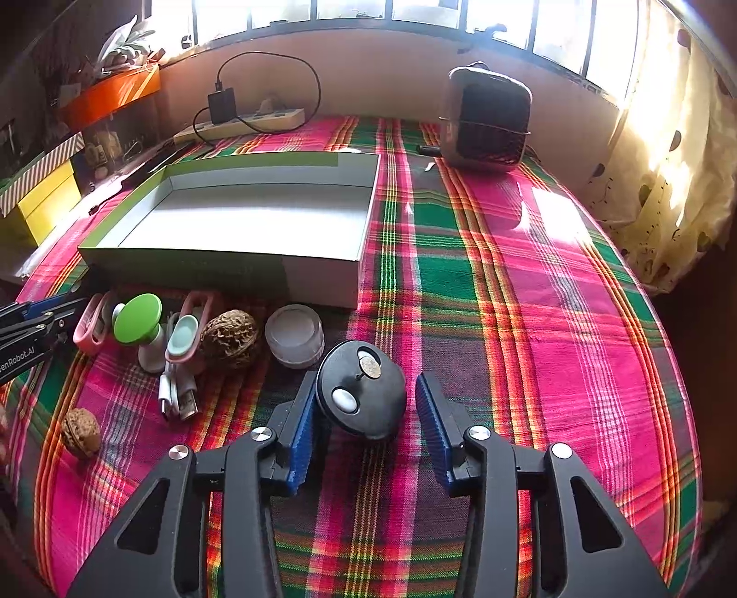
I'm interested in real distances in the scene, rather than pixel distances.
The Euclidean distance from the spot at pixel 141,399 to the spot at pixel 237,319 measures 7.8 centimeters.
As far as I can tell, the spot at pixel 598,404 is 12.0 centimeters from the camera.
The depth of the spot at pixel 225,353 is 11.3 centimeters.
The image puts the spot at pixel 166,175 at a depth of 23.3 centimeters.
The estimated depth of the spot at pixel 141,399 from the camera is 11.2 centimeters.
From the spot at pixel 166,175 to the spot at pixel 589,168 it is 79.9 centimeters.
